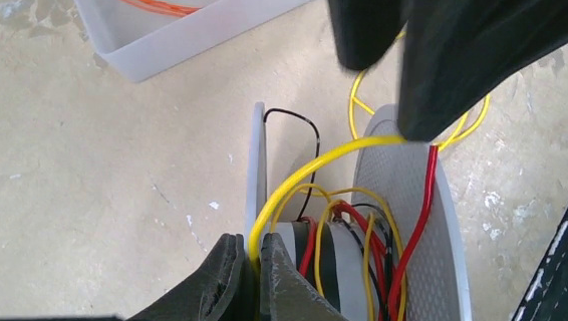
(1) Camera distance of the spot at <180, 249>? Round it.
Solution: 32 cm
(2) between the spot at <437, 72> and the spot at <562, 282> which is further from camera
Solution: the spot at <562, 282>
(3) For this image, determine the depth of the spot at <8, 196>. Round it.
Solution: 32 cm
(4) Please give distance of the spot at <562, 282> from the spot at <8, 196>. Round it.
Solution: 42 cm
